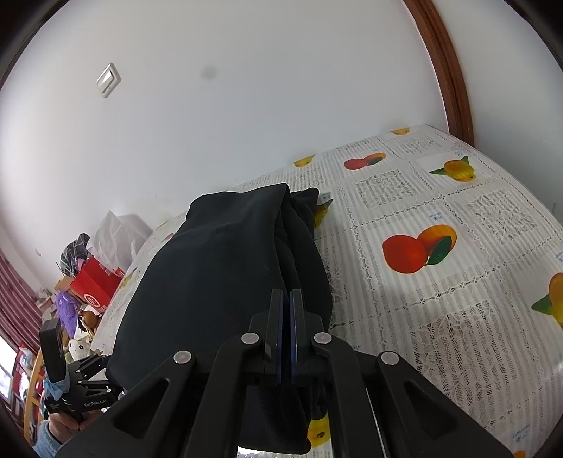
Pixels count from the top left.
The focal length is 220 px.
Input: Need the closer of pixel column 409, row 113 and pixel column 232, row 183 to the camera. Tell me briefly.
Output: Pixel column 409, row 113 is nearer the lens.
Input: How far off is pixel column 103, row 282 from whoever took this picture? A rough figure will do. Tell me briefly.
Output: Its depth is about 63 centimetres.
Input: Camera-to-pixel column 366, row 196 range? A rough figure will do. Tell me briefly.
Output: Somewhere near 29 centimetres.
